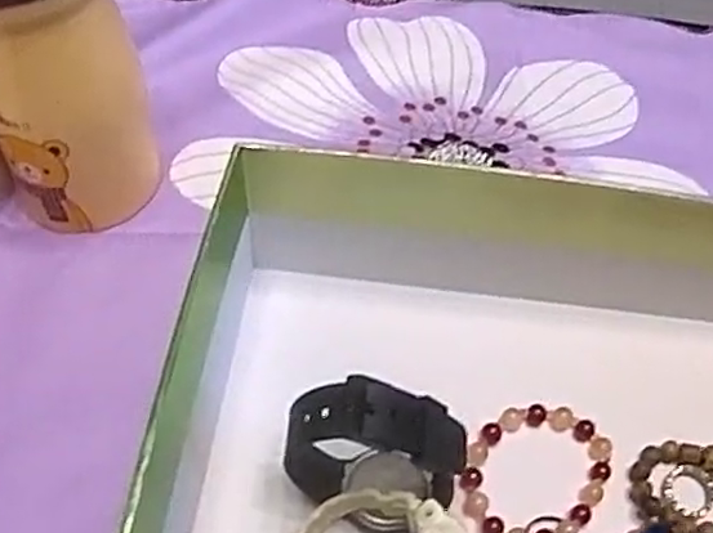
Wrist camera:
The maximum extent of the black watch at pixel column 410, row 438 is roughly 2 inches.
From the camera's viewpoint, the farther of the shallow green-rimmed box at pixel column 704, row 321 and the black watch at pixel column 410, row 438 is the shallow green-rimmed box.
